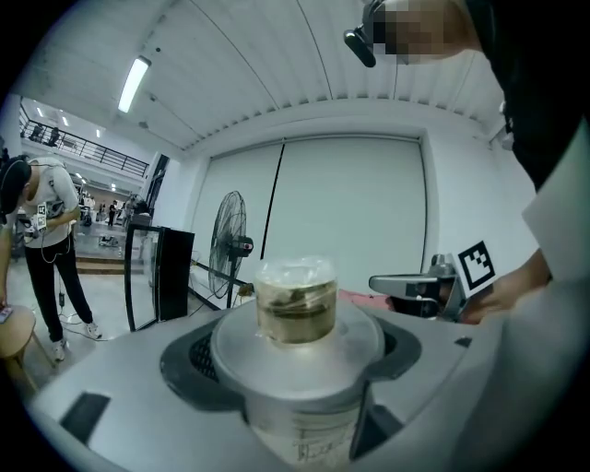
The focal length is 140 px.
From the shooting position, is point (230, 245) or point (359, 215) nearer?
point (230, 245)

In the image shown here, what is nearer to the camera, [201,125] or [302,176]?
[302,176]

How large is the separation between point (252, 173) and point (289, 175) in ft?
2.186

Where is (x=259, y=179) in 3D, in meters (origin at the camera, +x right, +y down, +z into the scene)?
(-0.523, -0.846, 1.929)

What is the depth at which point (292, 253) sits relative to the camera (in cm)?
160.3

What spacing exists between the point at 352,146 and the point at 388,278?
1.832m

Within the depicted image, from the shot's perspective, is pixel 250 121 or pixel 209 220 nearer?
pixel 250 121

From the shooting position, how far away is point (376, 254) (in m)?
1.263

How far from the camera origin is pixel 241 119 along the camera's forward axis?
1.817m

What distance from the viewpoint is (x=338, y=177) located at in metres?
1.492

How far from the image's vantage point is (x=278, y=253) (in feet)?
5.490

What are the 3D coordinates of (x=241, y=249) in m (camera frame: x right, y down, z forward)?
(-0.398, 0.096, 1.003)

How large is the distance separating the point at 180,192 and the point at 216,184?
112.1cm

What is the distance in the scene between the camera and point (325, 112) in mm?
1378

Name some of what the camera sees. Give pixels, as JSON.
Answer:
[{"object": "translucent lidded round plastic container", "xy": [297, 308]}]

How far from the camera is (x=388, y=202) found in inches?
49.81

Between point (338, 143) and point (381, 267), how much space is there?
1559 mm

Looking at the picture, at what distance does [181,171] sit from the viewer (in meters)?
2.687
